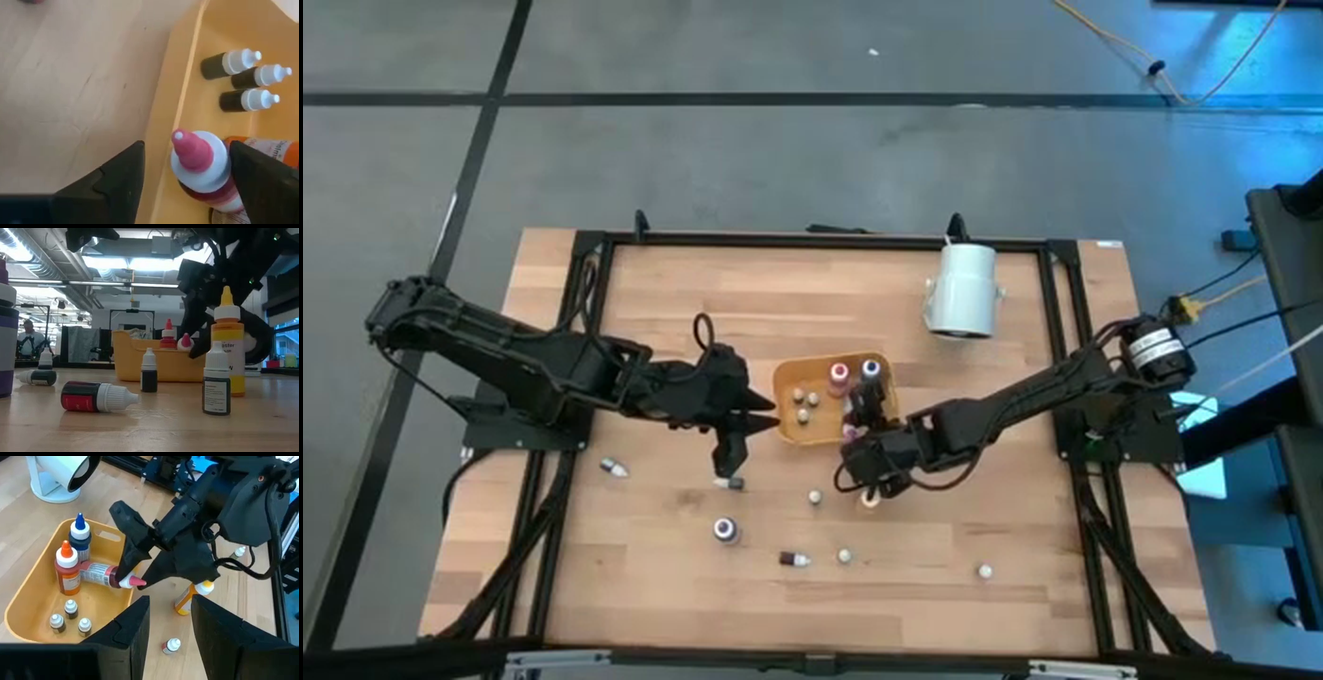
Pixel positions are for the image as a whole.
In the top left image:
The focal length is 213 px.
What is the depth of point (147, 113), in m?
0.156
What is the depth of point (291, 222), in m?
0.063
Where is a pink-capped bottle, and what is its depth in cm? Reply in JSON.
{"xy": [199, 159], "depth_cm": 8.6}
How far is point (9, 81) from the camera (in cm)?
11.3
